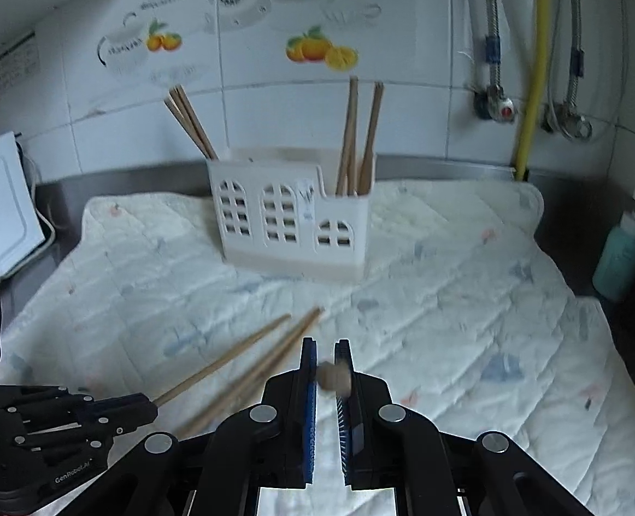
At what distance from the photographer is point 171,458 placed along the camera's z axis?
0.06 m

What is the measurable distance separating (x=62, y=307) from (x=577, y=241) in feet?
2.67

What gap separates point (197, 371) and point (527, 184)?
495 mm

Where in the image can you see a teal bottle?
(619, 253)

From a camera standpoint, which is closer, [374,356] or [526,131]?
[374,356]

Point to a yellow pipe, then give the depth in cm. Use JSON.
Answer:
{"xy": [538, 56], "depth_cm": 32.8}

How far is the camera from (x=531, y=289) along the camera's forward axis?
0.36m

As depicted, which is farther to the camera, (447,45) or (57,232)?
(57,232)

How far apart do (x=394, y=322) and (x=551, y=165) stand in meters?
0.38

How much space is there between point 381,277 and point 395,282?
1.9 centimetres

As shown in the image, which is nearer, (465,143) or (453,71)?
(453,71)

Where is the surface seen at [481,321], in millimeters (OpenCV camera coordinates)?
(173, 66, 321)

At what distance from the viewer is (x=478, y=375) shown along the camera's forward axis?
0.26m

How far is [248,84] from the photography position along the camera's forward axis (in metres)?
0.43

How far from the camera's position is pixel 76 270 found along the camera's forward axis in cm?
43.7

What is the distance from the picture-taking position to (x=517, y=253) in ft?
1.41

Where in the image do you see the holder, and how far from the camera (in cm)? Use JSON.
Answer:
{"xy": [289, 232], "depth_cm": 38.2}

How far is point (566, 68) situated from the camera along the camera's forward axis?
12.88 inches

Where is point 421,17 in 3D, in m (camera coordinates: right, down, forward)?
(0.140, -0.328, 0.357)

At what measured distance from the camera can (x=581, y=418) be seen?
0.20 meters
